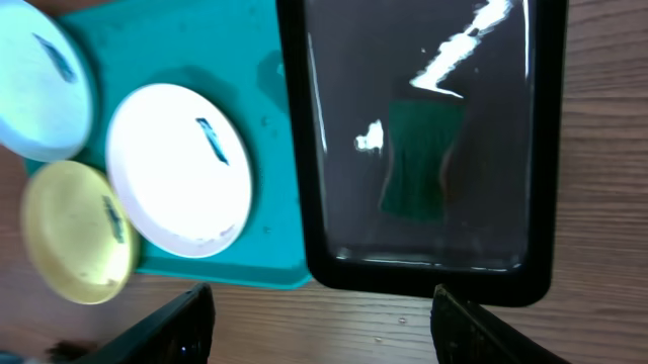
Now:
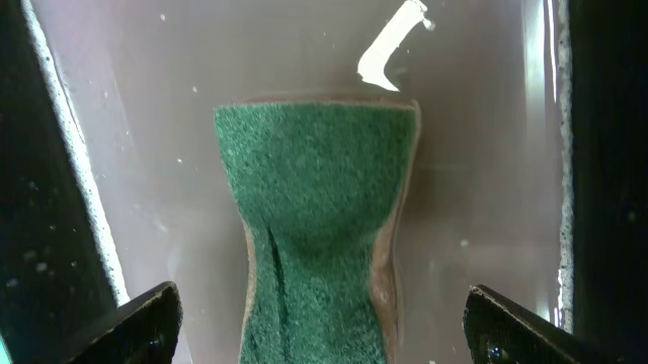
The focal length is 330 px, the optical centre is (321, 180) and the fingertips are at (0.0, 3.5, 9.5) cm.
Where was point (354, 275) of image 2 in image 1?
[434, 170]
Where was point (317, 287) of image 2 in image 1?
[419, 173]
